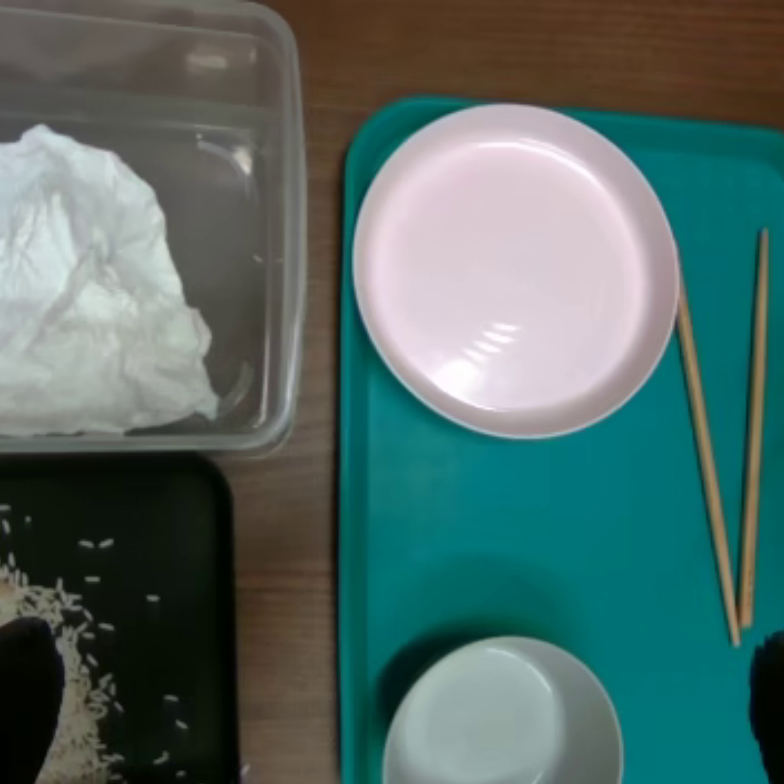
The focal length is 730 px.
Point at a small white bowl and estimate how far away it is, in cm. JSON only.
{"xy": [504, 733], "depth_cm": 39.0}
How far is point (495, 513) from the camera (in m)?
0.41
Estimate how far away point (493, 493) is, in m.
0.41
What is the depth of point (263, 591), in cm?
38.0
